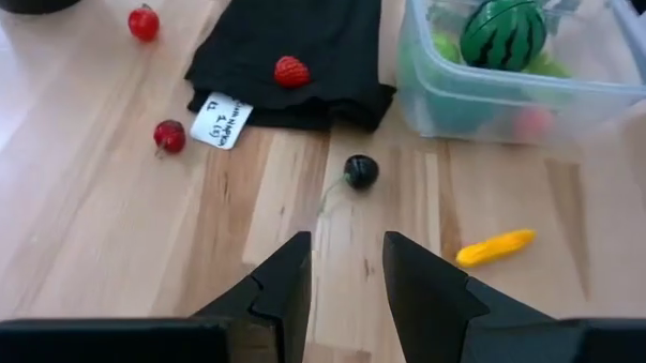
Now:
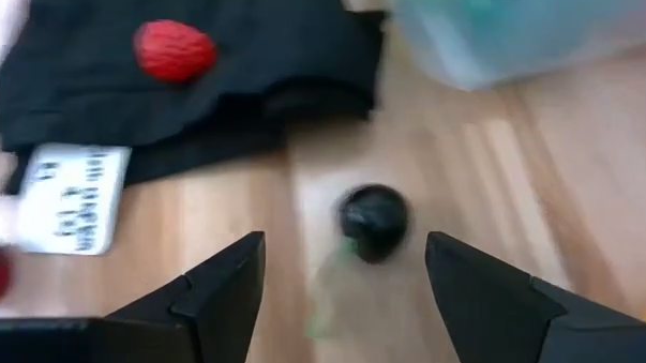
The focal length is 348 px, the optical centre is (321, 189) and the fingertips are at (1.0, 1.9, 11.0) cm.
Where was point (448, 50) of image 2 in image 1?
[420, 114]
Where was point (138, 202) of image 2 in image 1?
[250, 134]
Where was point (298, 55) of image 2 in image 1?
[352, 90]
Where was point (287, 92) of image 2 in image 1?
[343, 105]
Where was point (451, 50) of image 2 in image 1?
[421, 114]
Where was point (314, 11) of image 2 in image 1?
[363, 76]
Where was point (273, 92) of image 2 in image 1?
[336, 103]
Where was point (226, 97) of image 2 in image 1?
[313, 98]
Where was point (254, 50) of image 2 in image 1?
[330, 84]
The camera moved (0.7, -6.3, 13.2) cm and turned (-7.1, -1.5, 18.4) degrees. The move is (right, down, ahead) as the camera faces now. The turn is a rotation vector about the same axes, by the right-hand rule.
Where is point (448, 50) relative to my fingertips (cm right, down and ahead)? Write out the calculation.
In image 1: (420, 114)
Lens distortion: small
Without the rotation = (420, 114) rotated by (7.1, 1.5, -18.4) degrees = (397, 37)
Disparity in x = 397 - 448 = -51 px
Pixels from centre = 397 - 321 = 76 px
Depth = (focal length * move right - pixels from centre * move ahead) / disparity = (348 * 0.7 - 76 * 13.2) / (-51) = (243.6 - 1003.2) / (-51) = -759.6 / (-51) = 14.9 cm
Right of the camera = (x - centre x) * depth / focal length = (448 - 321) * 14.9 / 348 = 5.4 cm
Down from the camera = (y - centre y) * depth / focal length = (50 - 189) * 14.9 / 348 = -6.0 cm
Offset = (right, down, depth) - fingertips = (5.4, -6.0, 14.9) - (1.0, 1.9, 11.0) = (4.4, -7.9, 3.9) cm
Would closing now pinch that exact spot? no
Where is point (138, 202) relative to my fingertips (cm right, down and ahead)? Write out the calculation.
In image 1: (250, 134)
Lens distortion: small
Without the rotation = (250, 134) rotated by (7.1, 1.5, -18.4) degrees = (237, 114)
Disparity in x = 237 - 138 = 99 px
Pixels from centre = 237 - 321 = -84 px
Depth = (focal length * move right - pixels from centre * move ahead) / disparity = (348 * 0.7 - (-84) * 13.2) / 99 = (243.6 - (-1108.8)) / 99 = 1352.4 / 99 = 13.7 cm
Right of the camera = (x - centre x) * depth / focal length = (138 - 321) * 13.7 / 348 = -7.2 cm
Down from the camera = (y - centre y) * depth / focal length = (202 - 189) * 13.7 / 348 = 0.5 cm
Offset = (right, down, depth) - fingertips = (-7.2, 0.5, 13.7) - (1.0, 1.9, 11.0) = (-8.2, -1.4, 2.7) cm
Would closing now pinch that exact spot? no
